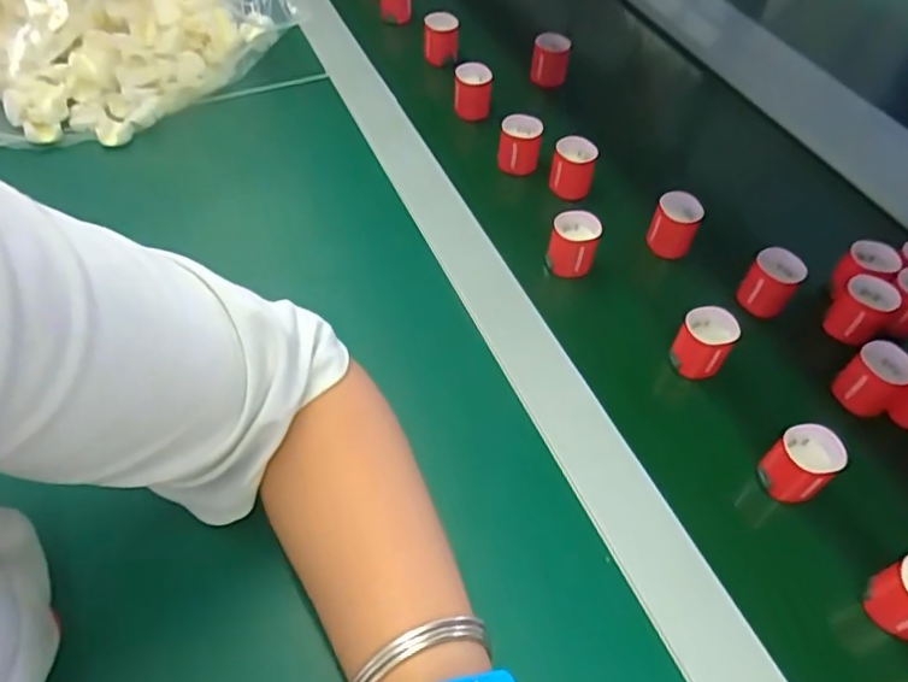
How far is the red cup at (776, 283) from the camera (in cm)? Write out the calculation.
Endpoints: (792, 252), (747, 312)
True size: about 4.9 cm
Apparent size = sqrt((792 - 747)^2 + (312 - 252)^2) = 75 px
Focal length: about 670 px
Distance = focal length * true size / apparent size = 670 * 4.9 / 75 = 43.8 cm
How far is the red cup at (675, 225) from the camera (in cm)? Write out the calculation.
Endpoints: (687, 192), (658, 257)
True size: about 5.0 cm
Apparent size = sqrt((687 - 658)^2 + (257 - 192)^2) = 71 px
Distance = focal length * true size / apparent size = 670 * 5.0 / 71 = 47.2 cm
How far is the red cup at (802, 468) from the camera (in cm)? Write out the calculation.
Endpoints: (768, 495), (835, 432)
True size: about 4.8 cm
Apparent size = sqrt((835 - 768)^2 + (495 - 432)^2) = 92 px
Distance = focal length * true size / apparent size = 670 * 4.8 / 92 = 35.0 cm
